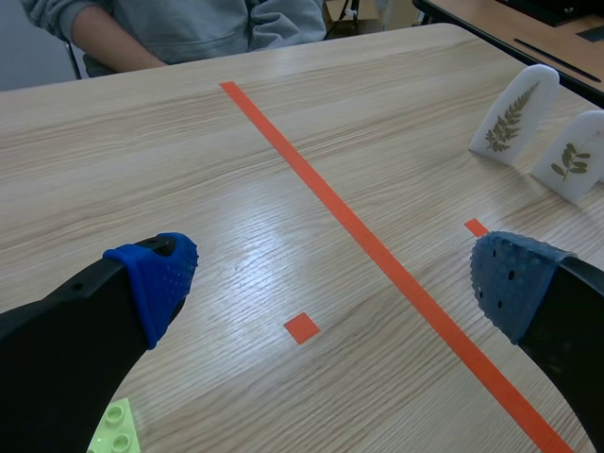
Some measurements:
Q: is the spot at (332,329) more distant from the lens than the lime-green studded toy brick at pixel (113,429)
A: Yes
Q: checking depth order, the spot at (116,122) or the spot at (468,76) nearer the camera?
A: Of the two, the spot at (116,122) and the spot at (468,76), the one nearest the camera is the spot at (116,122).
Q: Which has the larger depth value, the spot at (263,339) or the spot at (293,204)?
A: Out of the spot at (263,339) and the spot at (293,204), the one further from the camera is the spot at (293,204).
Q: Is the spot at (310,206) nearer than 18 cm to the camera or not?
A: No
